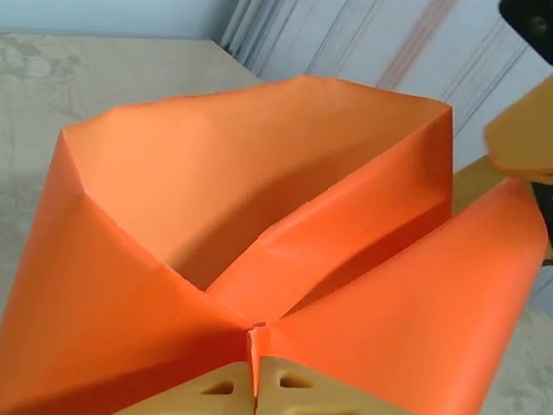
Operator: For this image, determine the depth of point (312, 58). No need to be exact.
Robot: 77 centimeters, roughly.
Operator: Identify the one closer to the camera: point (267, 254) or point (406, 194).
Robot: Looks like point (267, 254).
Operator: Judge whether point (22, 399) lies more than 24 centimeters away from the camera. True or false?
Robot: false
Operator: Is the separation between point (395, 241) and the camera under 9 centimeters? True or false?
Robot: false
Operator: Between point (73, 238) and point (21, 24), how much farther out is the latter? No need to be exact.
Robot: Just about 47 centimeters.
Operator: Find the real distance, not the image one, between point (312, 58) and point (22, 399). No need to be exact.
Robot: 73 centimeters or so.
